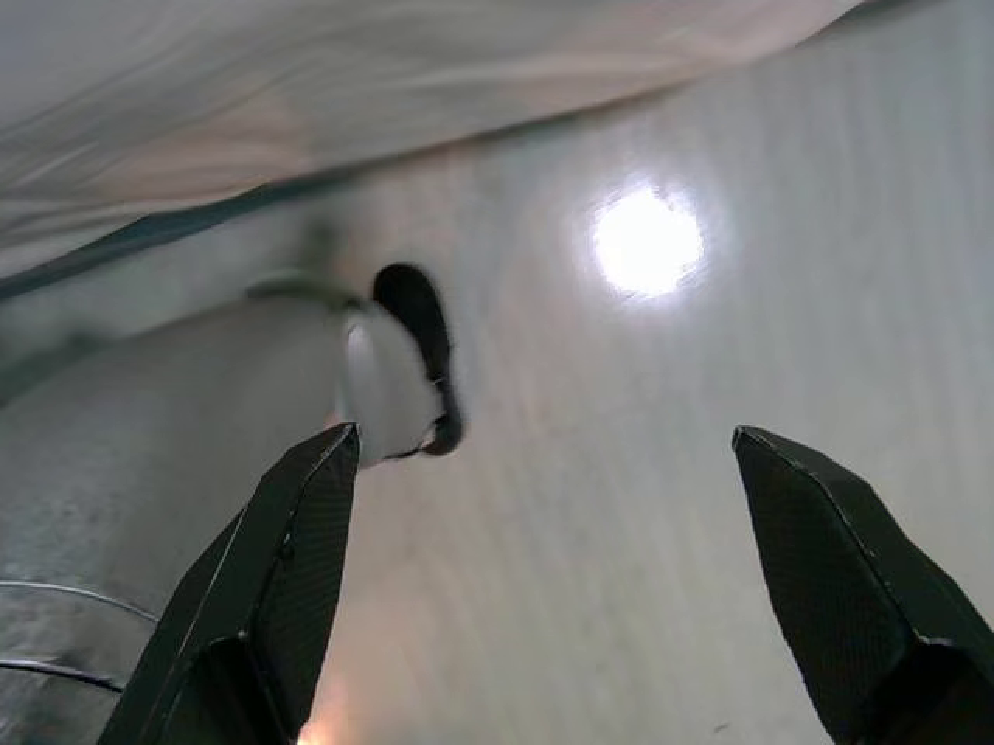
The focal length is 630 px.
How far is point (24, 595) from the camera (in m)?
0.10
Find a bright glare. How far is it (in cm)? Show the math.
Position in the image: (648, 242)
Edge pixels: (599, 271), (695, 216)
Apparent span = sqrt((695 - 599)^2 + (271 - 216)^2) = 111 px
True span: about 10.3 cm
Depth = focal length * true span / apparent span = 630 * 10.3 / 111 = 58.5 cm
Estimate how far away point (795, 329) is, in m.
0.60
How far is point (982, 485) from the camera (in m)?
0.61
